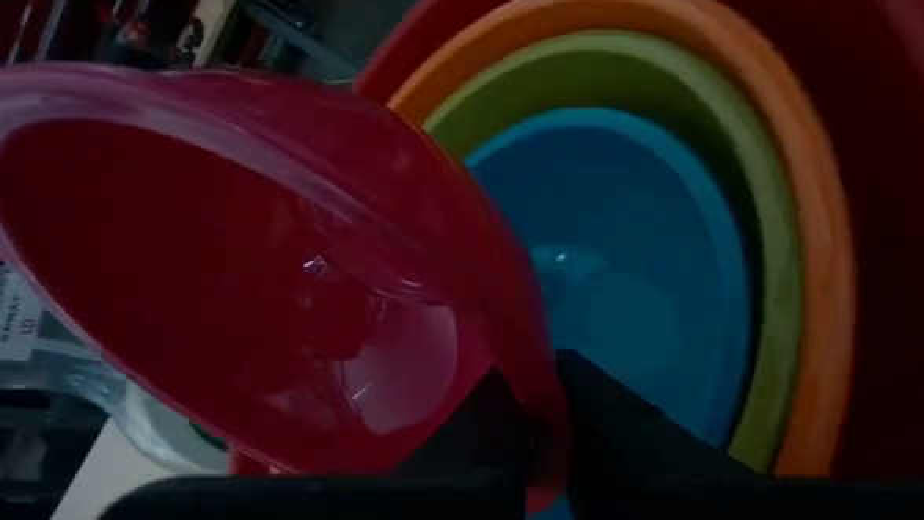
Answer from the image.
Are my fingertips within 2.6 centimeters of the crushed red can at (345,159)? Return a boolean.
no crushed red can visible

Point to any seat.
not in view

